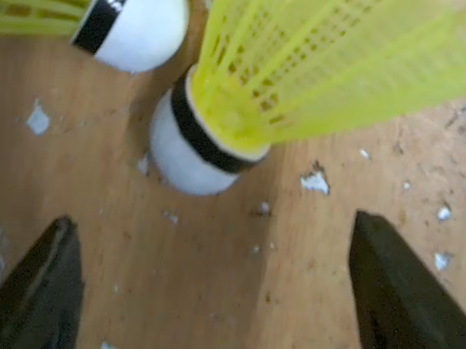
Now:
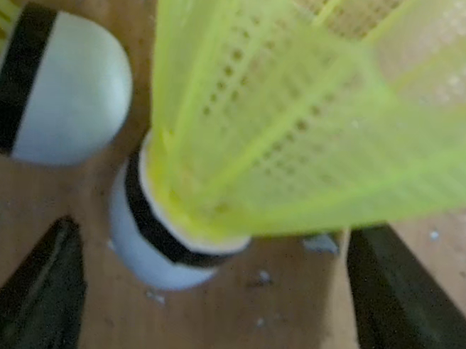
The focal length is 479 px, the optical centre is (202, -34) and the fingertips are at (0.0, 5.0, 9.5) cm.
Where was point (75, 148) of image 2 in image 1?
[143, 58]
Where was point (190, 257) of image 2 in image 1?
[218, 157]
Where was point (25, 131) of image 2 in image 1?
[112, 33]
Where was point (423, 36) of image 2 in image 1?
[413, 17]
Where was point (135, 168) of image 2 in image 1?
[181, 88]
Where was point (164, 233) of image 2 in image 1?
[201, 134]
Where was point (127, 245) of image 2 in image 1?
[165, 148]
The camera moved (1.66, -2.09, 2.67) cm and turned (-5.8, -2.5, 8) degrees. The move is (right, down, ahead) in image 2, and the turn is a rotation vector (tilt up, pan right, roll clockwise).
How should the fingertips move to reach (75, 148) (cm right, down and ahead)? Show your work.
In image 1: (143, 58)
Lens distortion: small
Without the rotation = (143, 58) rotated by (5.8, 2.5, -8) degrees = (175, 14)
Parallax in y = 14 - 148 = -134 px
Pixels from centre = 14 - (-34) = 48 px
Depth = (focal length * move down - pixels from centre * move ahead) / parallax = (479 * (-2.09) - 48 * 2.67) / (-134) = (-1001.11 - 128.16) / (-134) = -1129.27 / (-134) = 8.4 cm
Right of the camera: about -2.2 cm
Down from the camera: about 3.0 cm
From the fingertips = (right, down, depth) - fingertips = (-2.2, 3.0, 8.4) - (0.0, 5.0, 9.5) = (-2.2, -2.0, -1.1) cm
Is that point where the fingertips would close? no
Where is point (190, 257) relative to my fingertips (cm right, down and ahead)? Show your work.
In image 1: (218, 157)
Lens distortion: small
Without the rotation = (218, 157) rotated by (5.8, 2.5, -8) degrees = (260, 98)
Parallax in y = 98 - 257 = -159 px
Pixels from centre = 98 - (-34) = 132 px
Depth = (focal length * move down - pixels from centre * move ahead) / parallax = (479 * (-2.09) - 132 * 2.67) / (-159) = (-1001.11 - 352.44) / (-159) = -1353.55 / (-159) = 8.5 cm
Right of the camera: about -0.2 cm
Down from the camera: about 4.8 cm
From the fingertips = (right, down, depth) - fingertips = (-0.2, 4.8, 8.5) - (0.0, 5.0, 9.5) = (-0.2, -0.2, -1.0) cm
Is that point where the fingertips would close? yes
